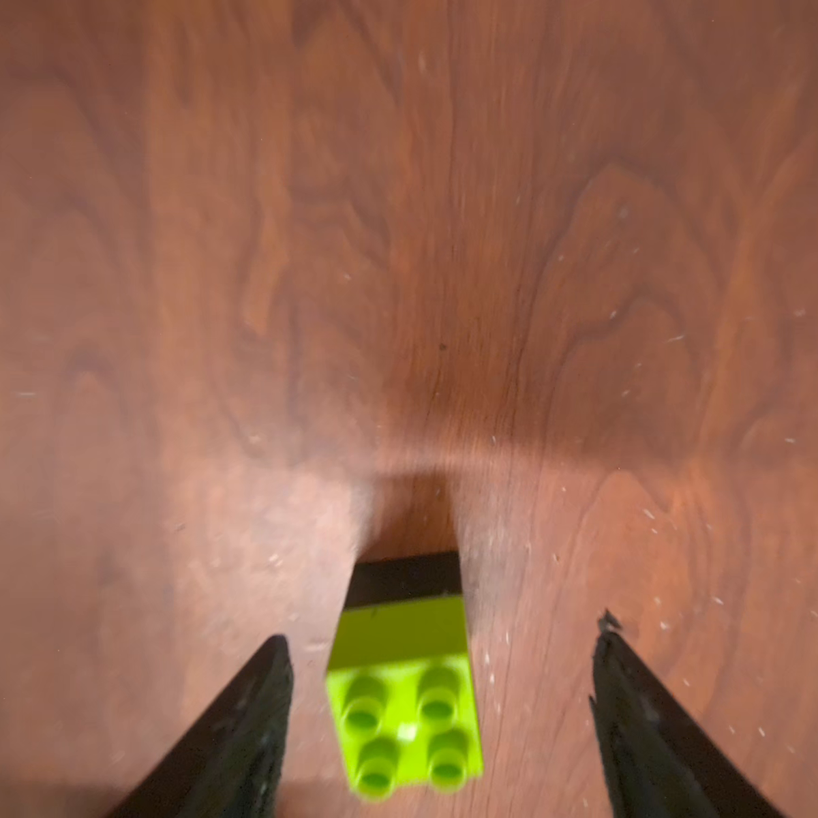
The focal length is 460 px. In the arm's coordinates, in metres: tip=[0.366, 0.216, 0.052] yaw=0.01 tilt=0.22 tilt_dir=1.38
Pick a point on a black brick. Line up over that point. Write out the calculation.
Black brick: pixel (404, 579)
Spot straight below the gripper: (457, 646)
Error right in the picture ~ -0.013 m
Error up in the picture ~ -0.001 m
Picture right, in the arm's axes = (cos(yaw), sin(yaw)) = (cos(0.01), sin(0.01)) = (1.000, 0.010)
Picture up, in the arm's axes = (-sin(yaw), cos(yaw)) = (-0.010, 1.000)
Move = error right * picture right + error up * picture up = -0.013 * (1.000, 0.010) + (-0.001) * (-0.010, 1.000) = (-0.013, -0.001) m
New position = tip + move = (0.366, 0.216) + (-0.013, -0.001) = (0.353, 0.215) m
Length of the move = sqrt((-0.013)**2 + (-0.001)**2) = 0.013 m
Lined up before the move (within 0.02 m)? 0.013 < 0.02, so yes
